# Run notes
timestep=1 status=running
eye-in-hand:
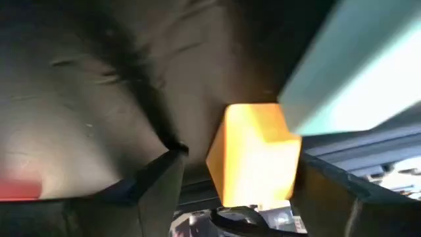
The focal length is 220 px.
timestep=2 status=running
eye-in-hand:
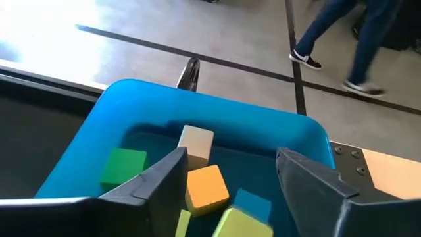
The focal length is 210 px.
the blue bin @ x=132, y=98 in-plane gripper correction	Left: 3.4 inches; up: 0.2 inches.
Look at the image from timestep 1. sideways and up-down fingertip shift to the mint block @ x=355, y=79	Right: 0.8 inches; up: 1.9 inches.
